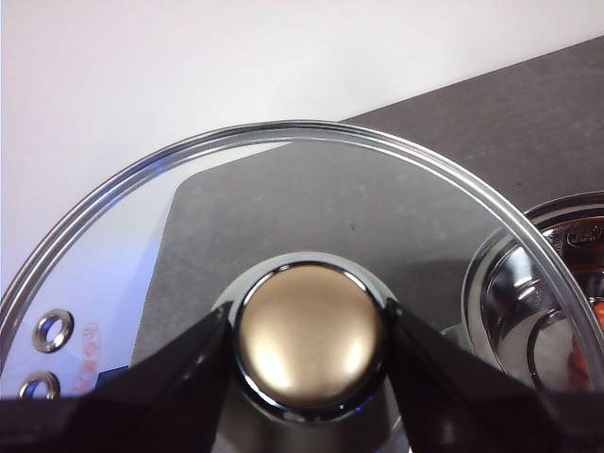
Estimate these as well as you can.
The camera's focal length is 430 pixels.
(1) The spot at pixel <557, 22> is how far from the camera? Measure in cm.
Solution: 75.0
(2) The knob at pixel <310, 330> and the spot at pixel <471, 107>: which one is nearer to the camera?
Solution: knob at pixel <310, 330>
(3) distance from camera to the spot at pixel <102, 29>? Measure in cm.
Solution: 71.1
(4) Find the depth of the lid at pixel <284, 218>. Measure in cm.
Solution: 72.2
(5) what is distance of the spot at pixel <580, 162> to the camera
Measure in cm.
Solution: 59.4
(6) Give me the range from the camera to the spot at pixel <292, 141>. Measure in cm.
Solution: 17.4
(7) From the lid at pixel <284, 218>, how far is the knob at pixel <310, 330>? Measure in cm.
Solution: 61.7
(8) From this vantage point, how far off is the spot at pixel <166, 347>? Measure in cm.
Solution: 9.9
